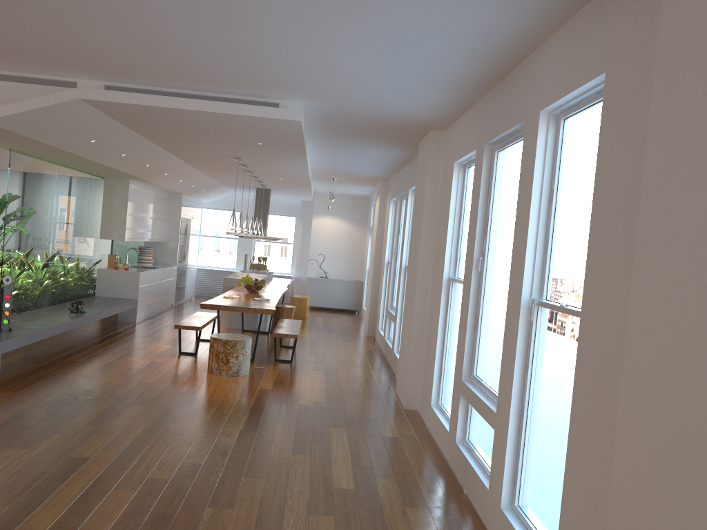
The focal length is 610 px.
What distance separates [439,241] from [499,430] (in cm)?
247

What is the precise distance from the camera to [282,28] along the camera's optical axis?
134 inches

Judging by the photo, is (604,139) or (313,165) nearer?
(604,139)

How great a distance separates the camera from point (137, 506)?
3.37 meters

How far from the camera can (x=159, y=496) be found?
3521 mm

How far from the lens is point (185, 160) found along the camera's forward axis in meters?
8.65

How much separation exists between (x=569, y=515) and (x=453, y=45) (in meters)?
2.46

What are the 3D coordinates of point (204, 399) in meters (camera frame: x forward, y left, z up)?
(5.64, 1.38, -1.24)

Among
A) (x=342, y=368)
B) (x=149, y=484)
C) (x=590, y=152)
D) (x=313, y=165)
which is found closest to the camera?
(x=590, y=152)

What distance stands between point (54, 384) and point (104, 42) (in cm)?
329

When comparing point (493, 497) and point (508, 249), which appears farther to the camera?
point (508, 249)

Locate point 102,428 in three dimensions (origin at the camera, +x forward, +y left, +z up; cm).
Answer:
(459, 188, -123)

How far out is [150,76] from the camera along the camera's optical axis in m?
4.78

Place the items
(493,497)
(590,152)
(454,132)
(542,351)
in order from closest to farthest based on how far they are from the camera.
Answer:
(590,152)
(542,351)
(493,497)
(454,132)

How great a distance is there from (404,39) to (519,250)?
4.38 ft

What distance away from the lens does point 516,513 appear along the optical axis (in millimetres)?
3207

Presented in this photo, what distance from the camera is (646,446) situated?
1727 millimetres

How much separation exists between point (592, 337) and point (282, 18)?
2.24m

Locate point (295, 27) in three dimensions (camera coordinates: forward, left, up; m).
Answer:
(3.37, 0.32, 1.31)

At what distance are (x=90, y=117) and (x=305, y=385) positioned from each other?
339 centimetres

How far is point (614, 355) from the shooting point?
7.26 ft

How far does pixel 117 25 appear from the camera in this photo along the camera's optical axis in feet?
11.8

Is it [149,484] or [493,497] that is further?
[149,484]
